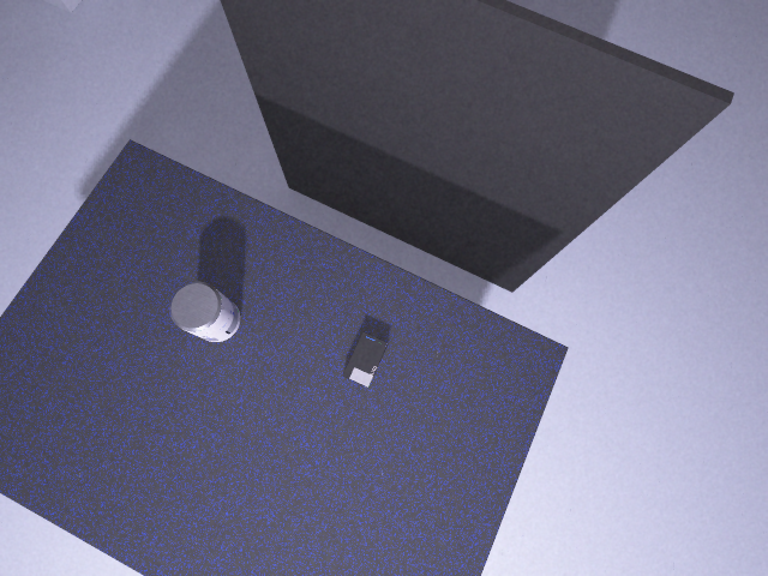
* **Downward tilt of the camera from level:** 75 deg
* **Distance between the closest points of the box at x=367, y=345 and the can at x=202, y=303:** 19.0cm
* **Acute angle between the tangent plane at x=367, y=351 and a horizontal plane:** 0 deg
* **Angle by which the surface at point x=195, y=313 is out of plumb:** 90 deg
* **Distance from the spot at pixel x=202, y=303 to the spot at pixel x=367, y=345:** 25.6cm
